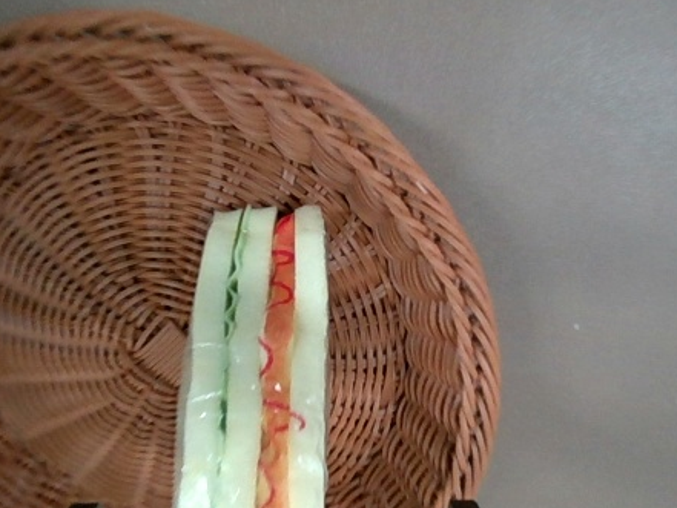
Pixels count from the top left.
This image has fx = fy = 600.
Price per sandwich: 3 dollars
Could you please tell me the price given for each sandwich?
The price given for each sandwich is 3 dollars.
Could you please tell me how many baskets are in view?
One basket
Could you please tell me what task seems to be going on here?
The robot seems to be either picking up a packaged food item from a container or placing it there.
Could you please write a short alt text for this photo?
A wrapped sandwich with layered fillings rests in a woven basket on a plain grey surface.
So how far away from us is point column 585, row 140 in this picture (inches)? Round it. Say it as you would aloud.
ten inches
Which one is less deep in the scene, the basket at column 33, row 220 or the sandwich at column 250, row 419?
the sandwich
